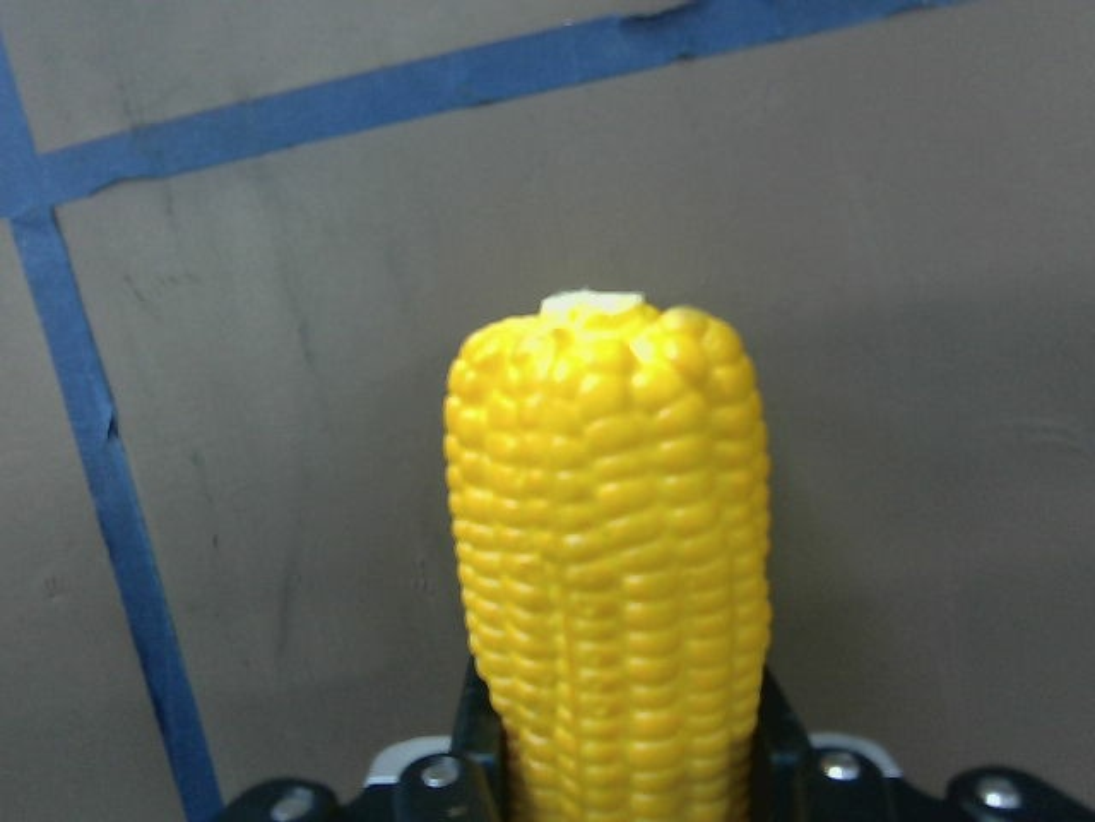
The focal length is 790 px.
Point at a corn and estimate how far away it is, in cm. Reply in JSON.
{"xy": [606, 440], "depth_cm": 10.8}
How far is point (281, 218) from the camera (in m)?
0.153
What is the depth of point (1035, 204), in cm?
14.0
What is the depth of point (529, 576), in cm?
11.5
